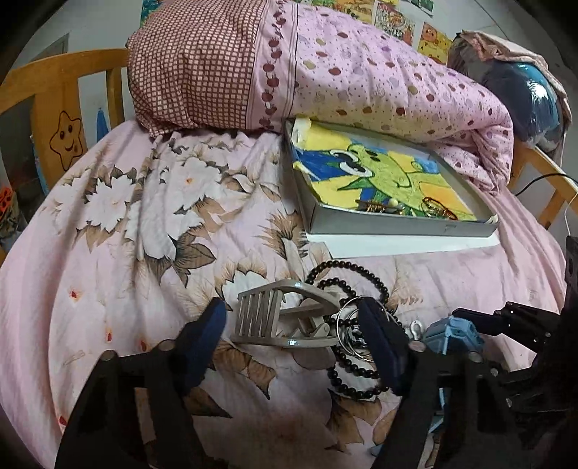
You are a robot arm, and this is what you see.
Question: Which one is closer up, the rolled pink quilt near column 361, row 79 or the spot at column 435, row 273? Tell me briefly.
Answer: That would be the spot at column 435, row 273.

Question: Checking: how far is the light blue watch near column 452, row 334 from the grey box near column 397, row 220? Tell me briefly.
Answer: About 4.9in apart.

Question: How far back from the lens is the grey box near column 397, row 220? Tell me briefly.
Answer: It's about 8.1in away.

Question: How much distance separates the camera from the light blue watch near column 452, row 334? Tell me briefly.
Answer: I'd say 4.4in.

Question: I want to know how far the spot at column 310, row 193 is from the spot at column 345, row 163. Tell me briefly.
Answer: It comes to 6.6in.

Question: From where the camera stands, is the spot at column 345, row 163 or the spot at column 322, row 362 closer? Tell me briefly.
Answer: Looks like the spot at column 322, row 362.

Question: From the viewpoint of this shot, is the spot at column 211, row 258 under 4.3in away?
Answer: No

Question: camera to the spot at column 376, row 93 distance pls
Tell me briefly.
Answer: Around 11.1in.

